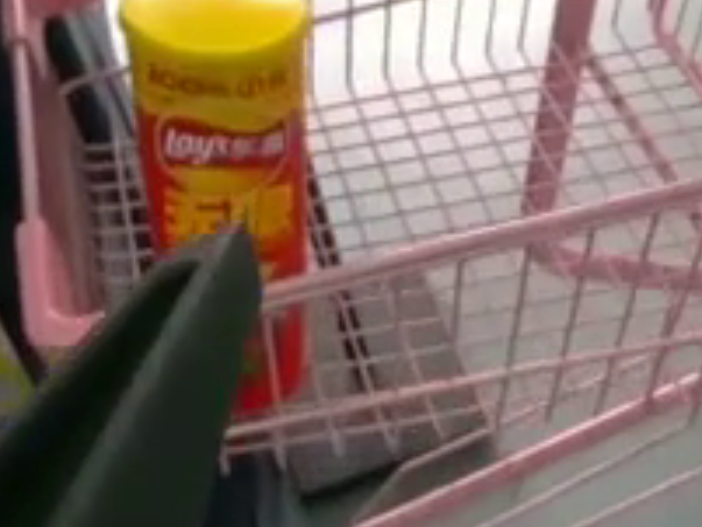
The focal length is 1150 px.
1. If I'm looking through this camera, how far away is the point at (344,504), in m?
About 1.245m
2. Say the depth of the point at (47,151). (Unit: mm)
About 589mm
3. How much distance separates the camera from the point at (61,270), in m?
About 0.526m
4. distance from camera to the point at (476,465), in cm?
About 122.8cm
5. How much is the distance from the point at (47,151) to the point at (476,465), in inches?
About 29.4in
